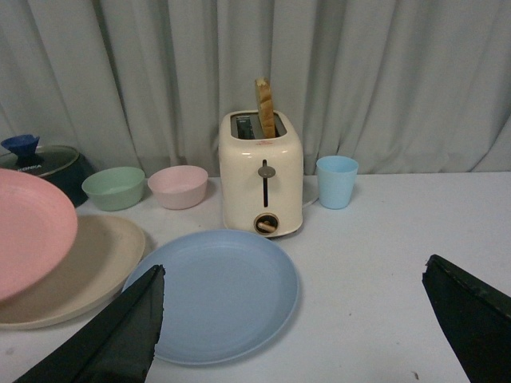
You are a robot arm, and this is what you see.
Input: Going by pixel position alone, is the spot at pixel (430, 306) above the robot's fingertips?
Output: no
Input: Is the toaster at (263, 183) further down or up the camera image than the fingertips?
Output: up
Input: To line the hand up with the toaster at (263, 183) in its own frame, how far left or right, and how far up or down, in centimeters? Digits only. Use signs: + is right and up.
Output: (0.2, -15.2)
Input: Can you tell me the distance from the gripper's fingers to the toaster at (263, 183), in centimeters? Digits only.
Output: 37.5
